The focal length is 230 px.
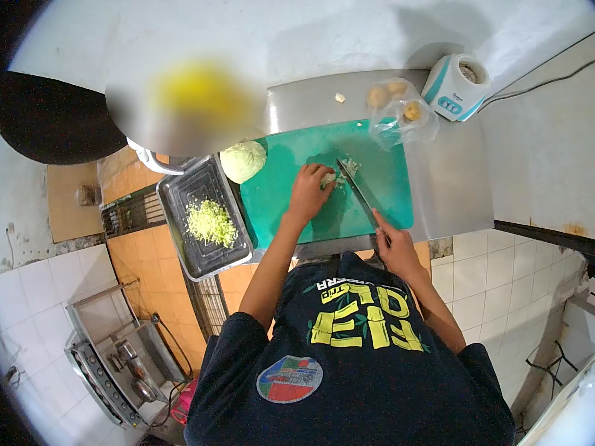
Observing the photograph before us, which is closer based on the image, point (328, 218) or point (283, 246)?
point (283, 246)

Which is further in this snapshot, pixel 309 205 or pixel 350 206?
pixel 350 206

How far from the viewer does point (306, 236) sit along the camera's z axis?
23.61 inches

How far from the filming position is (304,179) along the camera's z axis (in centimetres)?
49.9

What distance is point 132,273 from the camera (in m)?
1.720

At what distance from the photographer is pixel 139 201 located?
1695mm

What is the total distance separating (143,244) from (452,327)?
6.896 ft

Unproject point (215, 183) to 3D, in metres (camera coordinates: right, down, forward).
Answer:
(-0.242, -0.115, 0.636)

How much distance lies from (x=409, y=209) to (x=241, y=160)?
1.435ft

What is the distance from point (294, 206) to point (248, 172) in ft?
0.557

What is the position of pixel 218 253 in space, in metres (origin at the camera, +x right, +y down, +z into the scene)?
(-0.240, 0.090, 0.658)

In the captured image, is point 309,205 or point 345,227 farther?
point 345,227

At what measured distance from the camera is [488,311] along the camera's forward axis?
120.3cm

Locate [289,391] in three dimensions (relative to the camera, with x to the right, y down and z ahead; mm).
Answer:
(-13, 176, 192)

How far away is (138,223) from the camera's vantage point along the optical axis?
1774 mm

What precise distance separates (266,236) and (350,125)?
369mm

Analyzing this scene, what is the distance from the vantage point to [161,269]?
1.631 metres

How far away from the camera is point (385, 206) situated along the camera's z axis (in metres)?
0.539

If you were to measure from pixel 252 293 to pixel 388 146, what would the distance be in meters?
0.444

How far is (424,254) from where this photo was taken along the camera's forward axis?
1.257 metres

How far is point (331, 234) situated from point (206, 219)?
369mm
